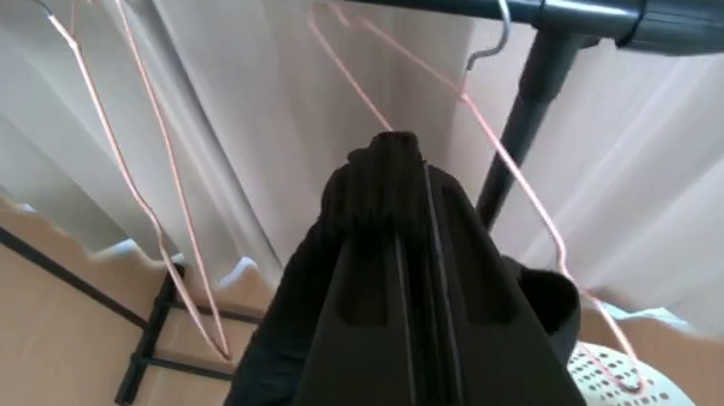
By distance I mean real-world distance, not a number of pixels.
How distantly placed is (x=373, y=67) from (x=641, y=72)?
0.34m

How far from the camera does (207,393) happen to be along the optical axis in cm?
126.7

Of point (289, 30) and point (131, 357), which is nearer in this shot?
point (289, 30)

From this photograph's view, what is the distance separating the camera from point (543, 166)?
30.26 inches

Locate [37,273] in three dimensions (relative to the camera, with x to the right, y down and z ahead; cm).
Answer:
(-101.4, 22.2, 146.3)

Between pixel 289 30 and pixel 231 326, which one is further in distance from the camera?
pixel 231 326

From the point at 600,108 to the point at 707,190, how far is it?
0.27 m

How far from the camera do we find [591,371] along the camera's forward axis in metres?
1.09

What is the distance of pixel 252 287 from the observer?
1.42 metres

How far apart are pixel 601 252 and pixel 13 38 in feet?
3.71

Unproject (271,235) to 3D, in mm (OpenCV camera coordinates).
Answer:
(-216, 78, 1121)

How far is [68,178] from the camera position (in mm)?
1162

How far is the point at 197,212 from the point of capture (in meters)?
1.13

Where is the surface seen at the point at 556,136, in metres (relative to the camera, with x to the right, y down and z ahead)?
(0.300, -0.103, 0.703)

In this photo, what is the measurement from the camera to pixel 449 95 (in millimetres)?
637

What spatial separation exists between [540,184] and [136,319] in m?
1.07

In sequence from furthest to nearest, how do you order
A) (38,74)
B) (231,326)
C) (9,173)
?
1. (231,326)
2. (9,173)
3. (38,74)

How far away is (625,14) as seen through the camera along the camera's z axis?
0.585ft

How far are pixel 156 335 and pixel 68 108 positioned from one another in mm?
752

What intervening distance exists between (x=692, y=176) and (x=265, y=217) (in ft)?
2.65

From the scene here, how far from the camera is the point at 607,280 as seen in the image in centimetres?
109.7

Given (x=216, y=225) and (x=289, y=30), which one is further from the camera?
(x=216, y=225)

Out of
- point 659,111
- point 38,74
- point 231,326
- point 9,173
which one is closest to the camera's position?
point 659,111
